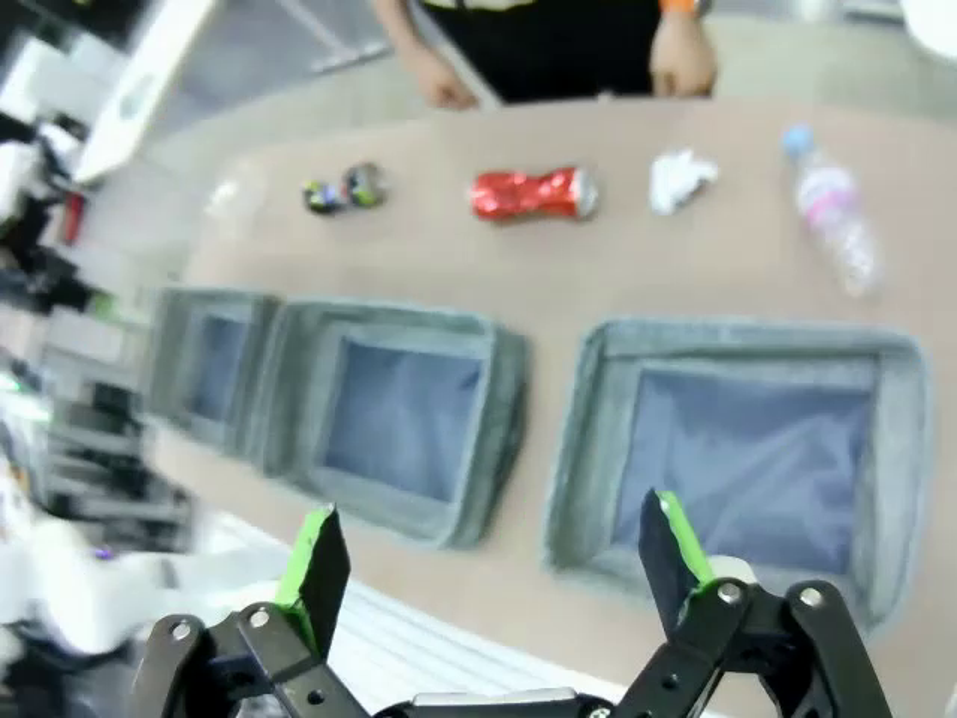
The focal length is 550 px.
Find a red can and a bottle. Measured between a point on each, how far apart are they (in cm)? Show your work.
Red can: pixel (562, 193), depth: about 50.8 cm
Bottle: pixel (826, 187), depth: about 37.8 cm
Offset across the image: about 21.2 cm
Depth offset = 50.8 - 37.8 = 13.0 cm
Distance = sqrt(offset across the image^2 + depth offset^2) = sqrt(21.2^2 + 13.0^2) = 24.9 cm
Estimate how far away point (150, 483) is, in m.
2.135
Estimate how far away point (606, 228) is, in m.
0.530
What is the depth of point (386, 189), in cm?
69.2
